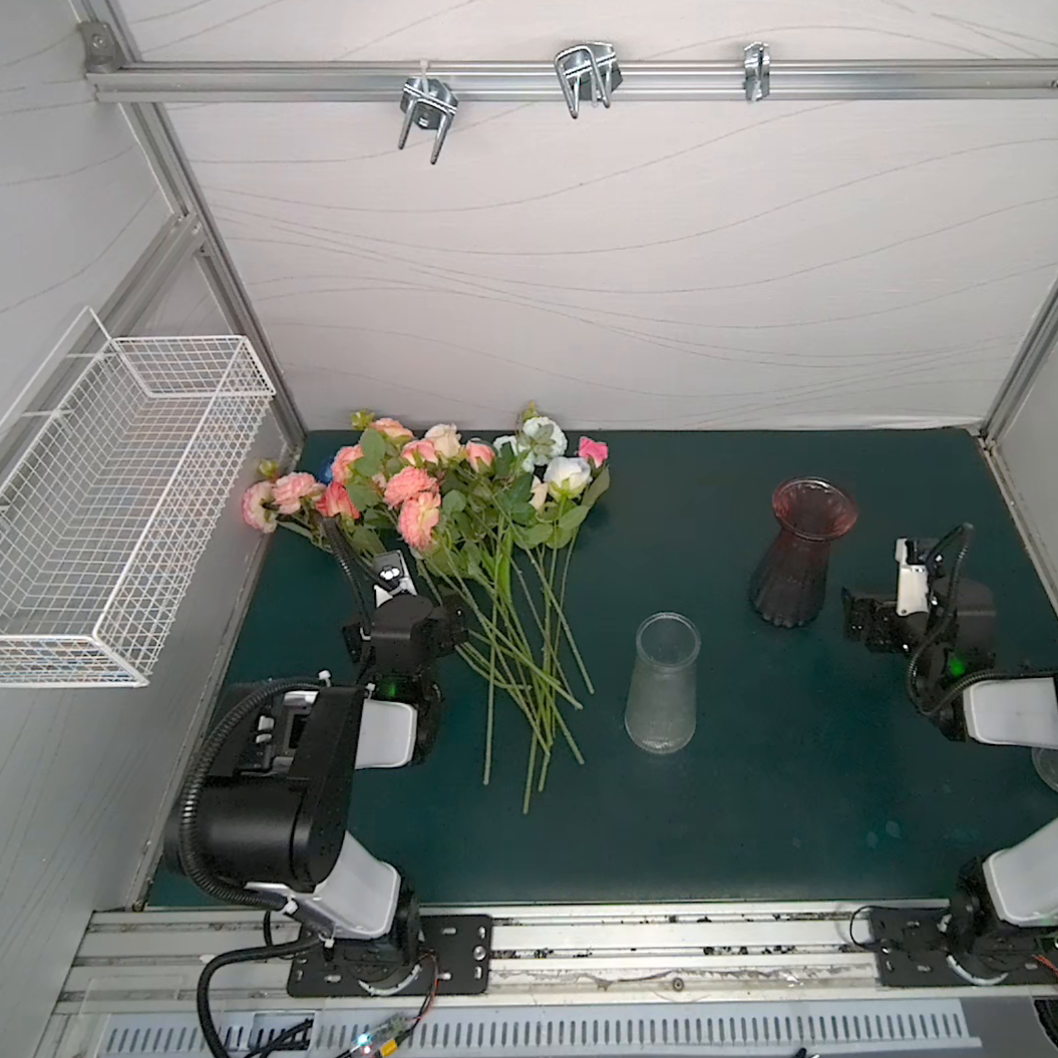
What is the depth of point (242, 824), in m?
0.450
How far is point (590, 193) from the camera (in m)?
0.948
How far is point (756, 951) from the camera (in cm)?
76.6
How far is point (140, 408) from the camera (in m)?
0.814
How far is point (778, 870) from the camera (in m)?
0.812
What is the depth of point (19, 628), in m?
0.640
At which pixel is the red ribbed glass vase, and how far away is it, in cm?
(792, 595), 95.0 cm
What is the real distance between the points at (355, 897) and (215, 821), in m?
0.192
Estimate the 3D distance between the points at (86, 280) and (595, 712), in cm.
74.7
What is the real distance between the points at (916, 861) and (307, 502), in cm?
93.7
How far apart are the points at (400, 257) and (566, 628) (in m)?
0.567
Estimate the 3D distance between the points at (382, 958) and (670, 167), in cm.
92.4
